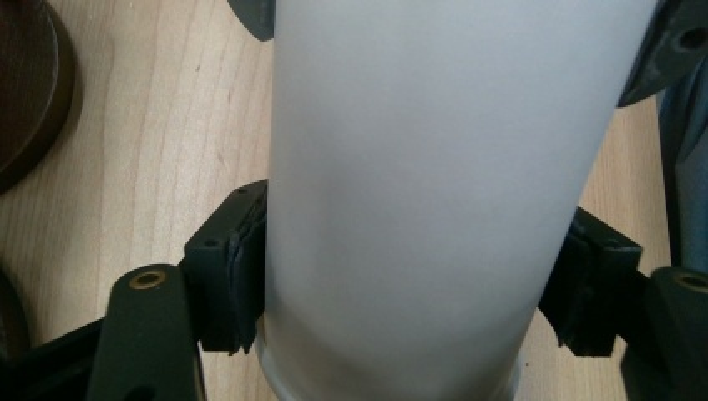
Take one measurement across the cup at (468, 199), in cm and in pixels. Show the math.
Real size: about 4.2 cm
Endpoints: (270, 188), (577, 206)
Apparent size = sqrt((577 - 270)^2 + (206 - 188)^2) = 308 px
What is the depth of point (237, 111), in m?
0.147
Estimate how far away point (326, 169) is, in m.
0.043
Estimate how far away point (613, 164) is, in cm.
17.1
